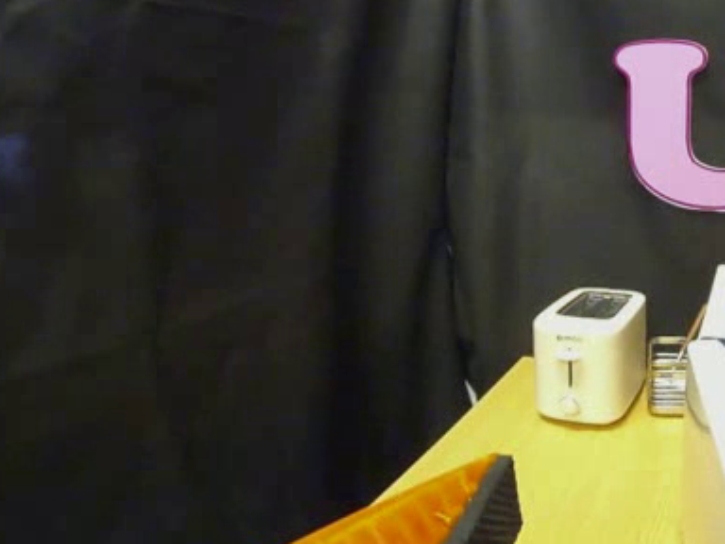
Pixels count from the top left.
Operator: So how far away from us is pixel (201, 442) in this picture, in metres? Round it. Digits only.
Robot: 0.70
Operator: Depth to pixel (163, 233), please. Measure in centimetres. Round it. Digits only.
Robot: 65
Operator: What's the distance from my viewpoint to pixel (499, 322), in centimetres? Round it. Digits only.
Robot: 103
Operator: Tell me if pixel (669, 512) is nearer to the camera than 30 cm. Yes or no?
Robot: no
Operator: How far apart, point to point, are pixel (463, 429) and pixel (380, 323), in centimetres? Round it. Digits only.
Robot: 25
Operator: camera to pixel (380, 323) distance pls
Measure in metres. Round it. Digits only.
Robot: 0.93
